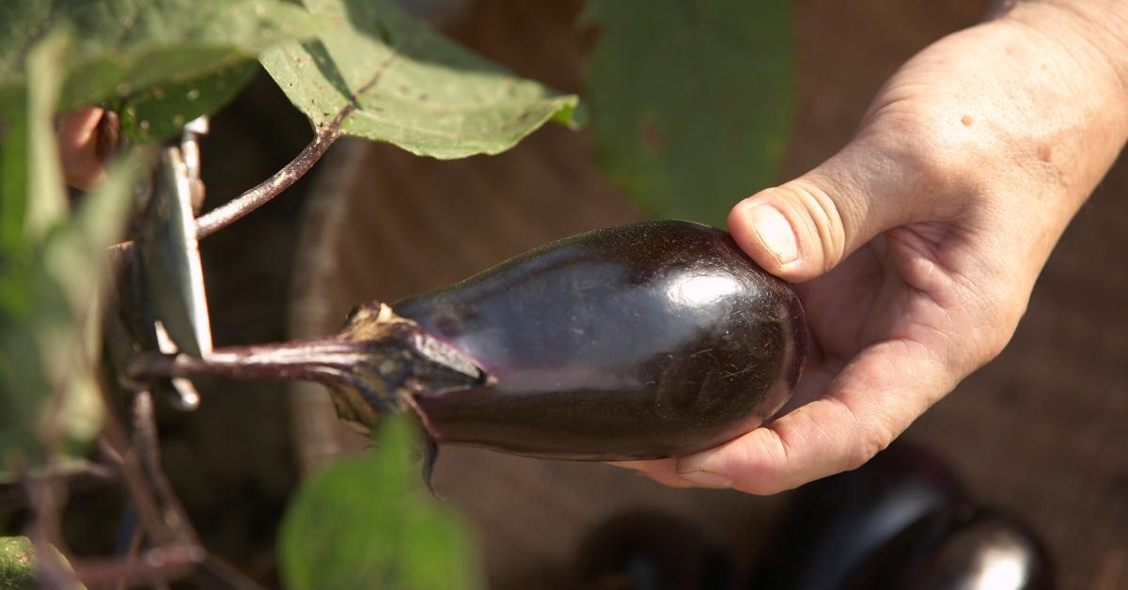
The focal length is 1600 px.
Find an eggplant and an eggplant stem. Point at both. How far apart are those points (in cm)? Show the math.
Eggplant: at (566, 348), depth ≈ 46.7 cm
Eggplant stem: at (335, 364), depth ≈ 44.2 cm
Gap across the image ≈ 6.4 cm
Depth gap = 46.7 - 44.2 = 2.5 cm
Straight-line distance = √(gap across the image² + depth gap²) = √(6.4² + 2.5²) = 6.9 cm
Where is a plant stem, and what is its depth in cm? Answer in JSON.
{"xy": [269, 184], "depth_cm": 48.3}
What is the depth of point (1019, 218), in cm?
59.9
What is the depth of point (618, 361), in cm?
46.9
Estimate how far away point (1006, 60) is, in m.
0.617
